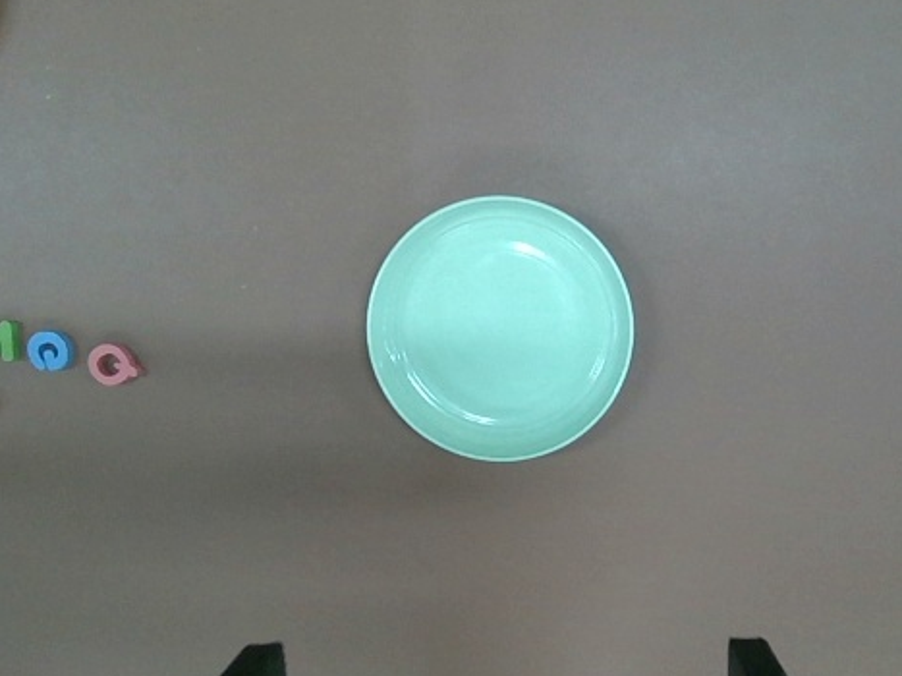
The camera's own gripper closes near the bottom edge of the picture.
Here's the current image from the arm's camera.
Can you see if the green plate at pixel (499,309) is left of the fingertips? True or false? true
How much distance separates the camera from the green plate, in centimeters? 57.4
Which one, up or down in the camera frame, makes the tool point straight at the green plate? up
